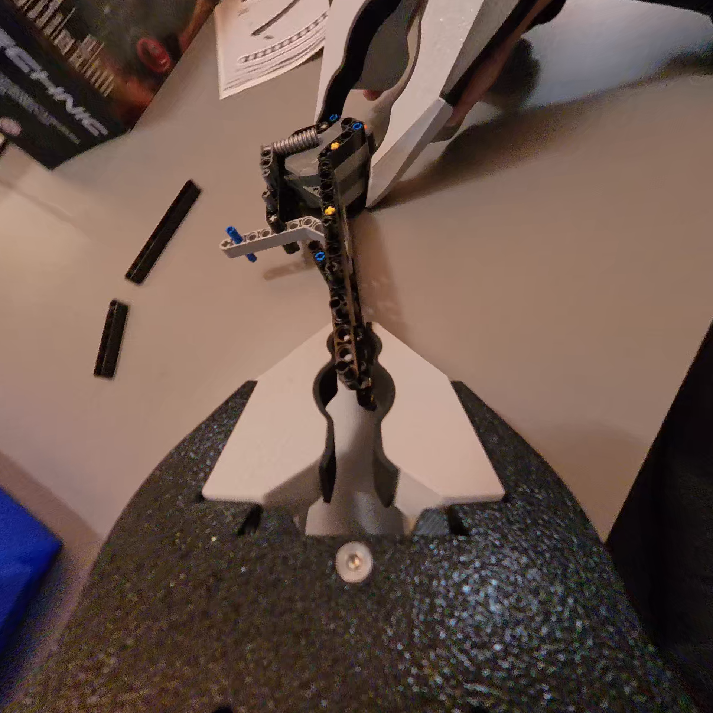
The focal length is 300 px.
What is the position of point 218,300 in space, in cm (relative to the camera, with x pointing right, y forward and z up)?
(-9.1, 19.9, 3.7)

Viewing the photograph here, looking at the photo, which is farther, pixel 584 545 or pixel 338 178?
pixel 338 178

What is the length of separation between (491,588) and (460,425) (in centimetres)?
3.9

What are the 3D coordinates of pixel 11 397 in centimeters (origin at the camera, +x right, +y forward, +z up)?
(-25.2, 21.8, -3.0)

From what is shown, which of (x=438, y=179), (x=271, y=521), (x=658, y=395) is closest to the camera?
(x=271, y=521)

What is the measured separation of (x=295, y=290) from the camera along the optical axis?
0.615 ft

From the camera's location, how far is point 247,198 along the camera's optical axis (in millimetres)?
216

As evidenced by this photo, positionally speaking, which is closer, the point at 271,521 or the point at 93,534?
the point at 271,521

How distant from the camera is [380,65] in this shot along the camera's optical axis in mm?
178

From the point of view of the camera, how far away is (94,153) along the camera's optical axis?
0.269 metres

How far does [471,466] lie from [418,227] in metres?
0.150

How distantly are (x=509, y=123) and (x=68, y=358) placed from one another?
334mm

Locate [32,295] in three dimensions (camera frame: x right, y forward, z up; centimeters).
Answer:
(-26.1, 24.1, 4.9)

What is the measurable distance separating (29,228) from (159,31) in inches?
8.02

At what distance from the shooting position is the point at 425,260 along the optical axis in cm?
17.3

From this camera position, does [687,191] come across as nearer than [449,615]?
No

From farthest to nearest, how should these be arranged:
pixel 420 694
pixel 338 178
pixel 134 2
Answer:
pixel 134 2, pixel 338 178, pixel 420 694

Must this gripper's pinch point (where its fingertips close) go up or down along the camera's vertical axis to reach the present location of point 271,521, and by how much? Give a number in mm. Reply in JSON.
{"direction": "down", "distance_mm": 47}

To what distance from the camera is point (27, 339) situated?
22.9 centimetres

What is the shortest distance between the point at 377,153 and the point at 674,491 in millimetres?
211

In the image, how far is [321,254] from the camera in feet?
0.489

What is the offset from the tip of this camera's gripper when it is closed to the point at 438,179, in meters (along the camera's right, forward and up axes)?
(0.050, 0.032, 0.095)

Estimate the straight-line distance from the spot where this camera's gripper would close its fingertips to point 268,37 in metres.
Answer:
0.284

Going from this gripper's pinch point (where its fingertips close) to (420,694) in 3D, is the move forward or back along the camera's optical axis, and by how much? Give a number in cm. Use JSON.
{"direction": "back", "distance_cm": 11.5}

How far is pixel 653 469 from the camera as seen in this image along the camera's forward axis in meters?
0.132

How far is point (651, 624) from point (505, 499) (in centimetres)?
13.6

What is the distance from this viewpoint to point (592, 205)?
159 millimetres
